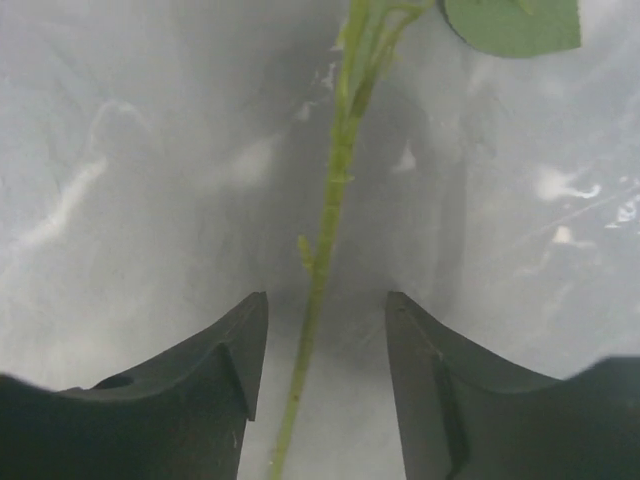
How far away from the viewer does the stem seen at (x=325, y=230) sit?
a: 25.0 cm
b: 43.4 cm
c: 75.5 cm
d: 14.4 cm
d

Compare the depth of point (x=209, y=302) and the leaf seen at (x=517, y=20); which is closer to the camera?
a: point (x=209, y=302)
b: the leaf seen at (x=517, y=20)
b

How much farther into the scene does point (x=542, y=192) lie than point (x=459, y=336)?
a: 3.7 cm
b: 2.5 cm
a

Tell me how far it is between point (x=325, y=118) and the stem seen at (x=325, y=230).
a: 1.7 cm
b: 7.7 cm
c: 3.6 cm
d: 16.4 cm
c

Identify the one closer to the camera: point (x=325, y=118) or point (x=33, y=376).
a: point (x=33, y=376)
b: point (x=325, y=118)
b

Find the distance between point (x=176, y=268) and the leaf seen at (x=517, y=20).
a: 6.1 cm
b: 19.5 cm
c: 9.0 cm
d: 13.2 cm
d

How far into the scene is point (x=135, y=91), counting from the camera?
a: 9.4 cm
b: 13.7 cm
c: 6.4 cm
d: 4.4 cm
b

